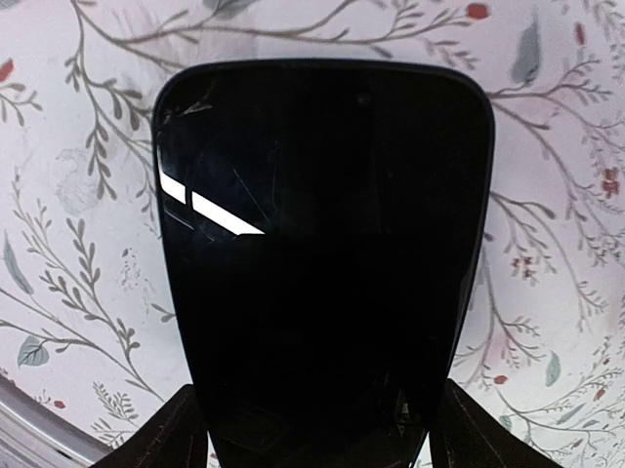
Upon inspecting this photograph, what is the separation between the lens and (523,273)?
0.11 meters

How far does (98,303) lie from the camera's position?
0.10 meters

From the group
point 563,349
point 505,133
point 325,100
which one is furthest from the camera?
point 563,349

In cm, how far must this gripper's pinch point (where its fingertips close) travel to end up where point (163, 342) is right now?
6.0

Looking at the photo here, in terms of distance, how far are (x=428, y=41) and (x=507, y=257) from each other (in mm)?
79

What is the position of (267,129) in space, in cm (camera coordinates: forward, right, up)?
(6.9, -1.0, 2.2)

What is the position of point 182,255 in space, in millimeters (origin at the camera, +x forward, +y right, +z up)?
(78, -32, -6)

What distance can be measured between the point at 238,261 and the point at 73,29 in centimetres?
9.7

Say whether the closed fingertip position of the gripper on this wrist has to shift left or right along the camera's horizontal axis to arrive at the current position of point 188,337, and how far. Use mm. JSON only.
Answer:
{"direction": "left", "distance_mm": 35}

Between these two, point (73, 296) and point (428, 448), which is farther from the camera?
point (428, 448)

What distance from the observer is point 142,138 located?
3.52 inches

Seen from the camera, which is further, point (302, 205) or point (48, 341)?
point (48, 341)

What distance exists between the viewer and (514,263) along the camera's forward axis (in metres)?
0.11

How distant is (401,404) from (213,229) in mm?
71

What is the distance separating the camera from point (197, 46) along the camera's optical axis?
83 millimetres

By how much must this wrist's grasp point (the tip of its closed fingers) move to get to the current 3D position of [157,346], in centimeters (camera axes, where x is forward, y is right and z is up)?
(1.7, -6.0, 0.9)

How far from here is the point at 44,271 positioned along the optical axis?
100mm

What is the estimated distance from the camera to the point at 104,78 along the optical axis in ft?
0.27

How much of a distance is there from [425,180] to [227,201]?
1.78 inches

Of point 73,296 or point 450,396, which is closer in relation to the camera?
point 450,396

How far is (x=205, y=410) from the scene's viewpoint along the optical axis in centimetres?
8.8

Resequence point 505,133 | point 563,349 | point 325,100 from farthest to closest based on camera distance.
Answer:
point 563,349
point 505,133
point 325,100

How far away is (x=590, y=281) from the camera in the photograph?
0.11 m

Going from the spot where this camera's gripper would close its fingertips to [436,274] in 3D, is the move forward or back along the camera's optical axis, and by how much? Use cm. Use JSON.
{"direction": "back", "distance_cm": 1.7}

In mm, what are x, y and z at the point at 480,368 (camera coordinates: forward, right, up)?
(121, 71, -58)

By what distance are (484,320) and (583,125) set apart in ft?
0.28

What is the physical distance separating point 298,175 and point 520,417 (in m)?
0.17
